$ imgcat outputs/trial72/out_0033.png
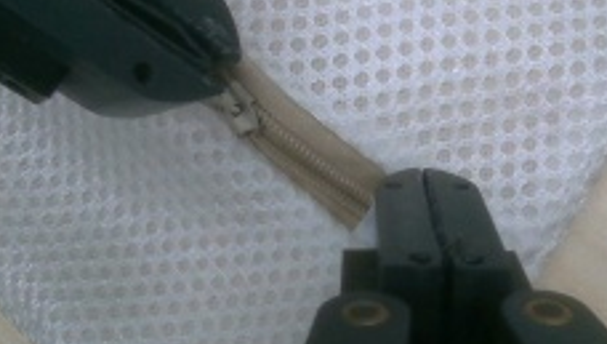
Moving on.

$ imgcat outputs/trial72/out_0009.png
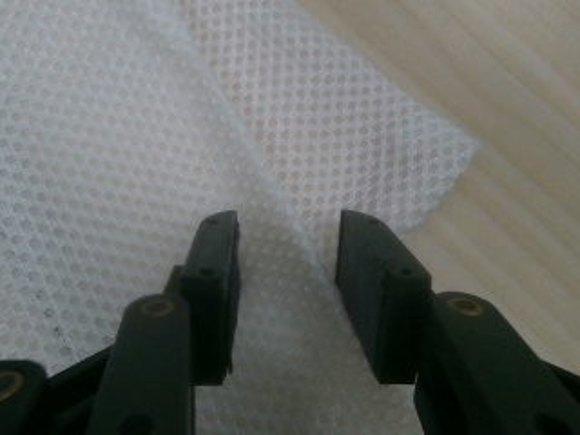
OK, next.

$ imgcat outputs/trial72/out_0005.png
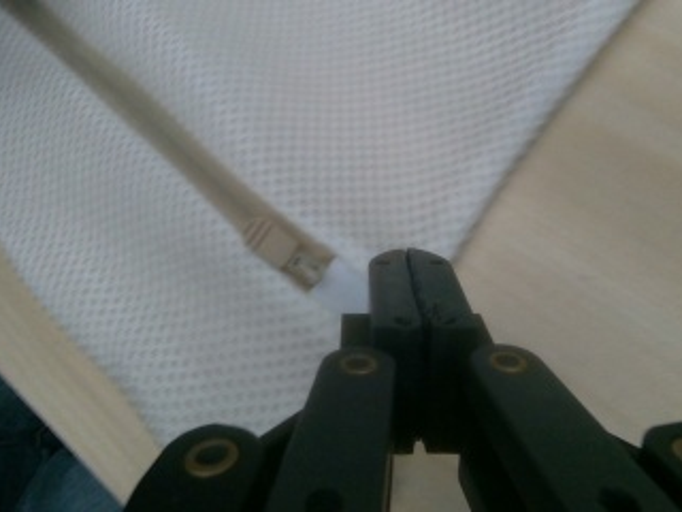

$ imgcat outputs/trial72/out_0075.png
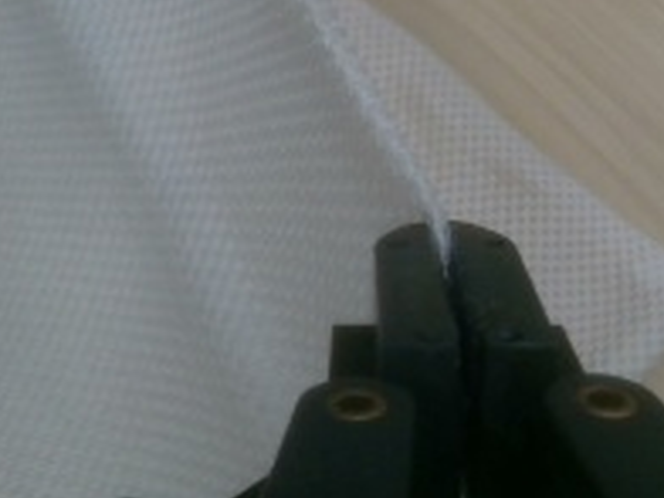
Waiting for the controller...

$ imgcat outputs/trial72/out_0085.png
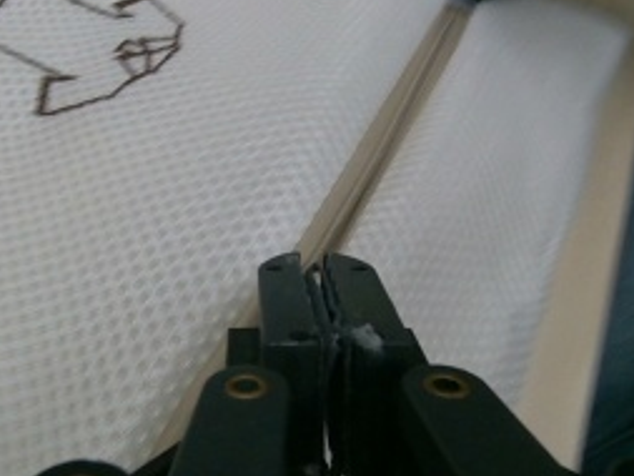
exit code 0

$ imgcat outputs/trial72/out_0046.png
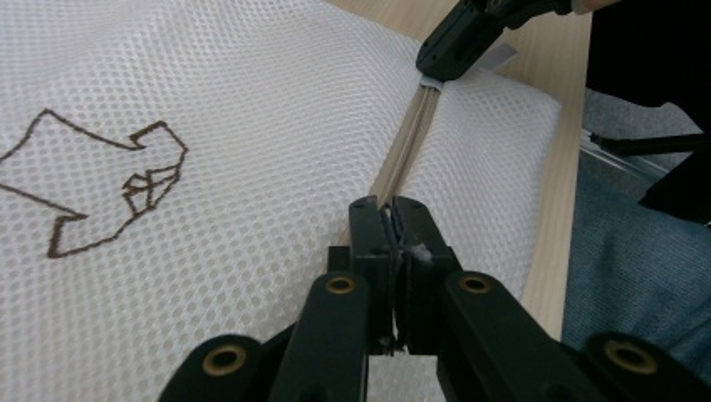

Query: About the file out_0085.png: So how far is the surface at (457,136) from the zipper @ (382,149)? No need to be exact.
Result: ~3 centimeters
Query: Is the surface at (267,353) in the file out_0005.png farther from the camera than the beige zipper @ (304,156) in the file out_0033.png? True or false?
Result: true
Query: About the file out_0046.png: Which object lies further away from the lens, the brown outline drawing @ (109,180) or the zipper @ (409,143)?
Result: the zipper
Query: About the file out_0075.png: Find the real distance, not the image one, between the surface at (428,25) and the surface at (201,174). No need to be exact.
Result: ~11 centimeters
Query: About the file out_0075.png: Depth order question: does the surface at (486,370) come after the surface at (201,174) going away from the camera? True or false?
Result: false
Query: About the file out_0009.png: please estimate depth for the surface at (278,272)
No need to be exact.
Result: ~10 centimeters
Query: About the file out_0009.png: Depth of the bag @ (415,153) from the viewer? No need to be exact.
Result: ~13 centimeters
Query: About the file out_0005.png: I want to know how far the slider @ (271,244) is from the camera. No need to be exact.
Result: ~16 centimeters
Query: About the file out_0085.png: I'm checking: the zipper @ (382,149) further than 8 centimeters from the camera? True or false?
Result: true
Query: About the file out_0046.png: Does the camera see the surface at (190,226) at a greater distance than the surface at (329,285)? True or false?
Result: true
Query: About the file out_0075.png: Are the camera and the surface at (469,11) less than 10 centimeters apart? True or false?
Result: false
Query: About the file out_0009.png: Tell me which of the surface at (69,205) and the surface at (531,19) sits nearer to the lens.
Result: the surface at (69,205)
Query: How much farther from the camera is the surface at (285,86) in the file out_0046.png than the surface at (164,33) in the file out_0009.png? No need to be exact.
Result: 7 centimeters
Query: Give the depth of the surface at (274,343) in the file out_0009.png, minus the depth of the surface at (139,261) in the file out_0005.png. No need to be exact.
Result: -7 centimeters
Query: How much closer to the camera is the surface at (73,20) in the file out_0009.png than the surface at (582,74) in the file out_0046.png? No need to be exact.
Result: 14 centimeters
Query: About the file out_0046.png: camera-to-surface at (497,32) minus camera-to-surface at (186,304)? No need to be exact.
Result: ~6 centimeters
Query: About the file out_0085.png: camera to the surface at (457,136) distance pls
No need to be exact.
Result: ~21 centimeters
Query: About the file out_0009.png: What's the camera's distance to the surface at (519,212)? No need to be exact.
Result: ~13 centimeters
